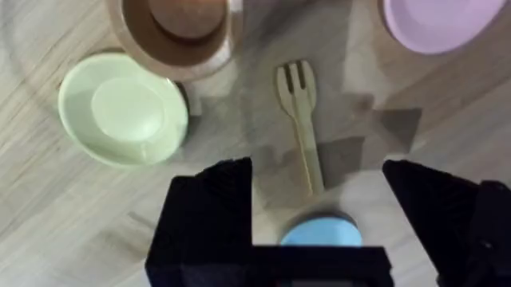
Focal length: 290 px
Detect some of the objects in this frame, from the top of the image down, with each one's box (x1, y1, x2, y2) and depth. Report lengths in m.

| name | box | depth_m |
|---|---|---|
| pink plate | [384, 0, 506, 54] | 0.186 |
| brown wooden bowl | [106, 0, 243, 81] | 0.142 |
| light green bowl | [58, 53, 188, 167] | 0.196 |
| wooden fork | [276, 61, 324, 195] | 0.199 |
| blue plate | [281, 217, 362, 246] | 0.266 |

